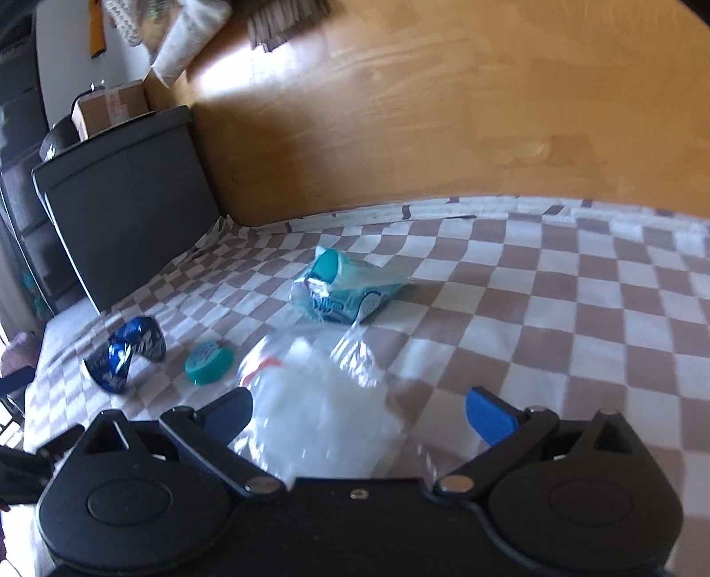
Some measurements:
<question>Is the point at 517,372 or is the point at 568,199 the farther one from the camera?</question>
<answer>point at 568,199</answer>
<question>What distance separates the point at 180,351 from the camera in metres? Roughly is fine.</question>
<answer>0.33</answer>
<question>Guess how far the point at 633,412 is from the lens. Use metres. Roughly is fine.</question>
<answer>0.13</answer>
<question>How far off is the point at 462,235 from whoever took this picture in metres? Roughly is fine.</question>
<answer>0.35</answer>
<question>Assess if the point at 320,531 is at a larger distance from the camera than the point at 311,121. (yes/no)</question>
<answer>No.</answer>
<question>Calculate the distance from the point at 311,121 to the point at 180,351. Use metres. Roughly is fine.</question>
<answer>0.37</answer>
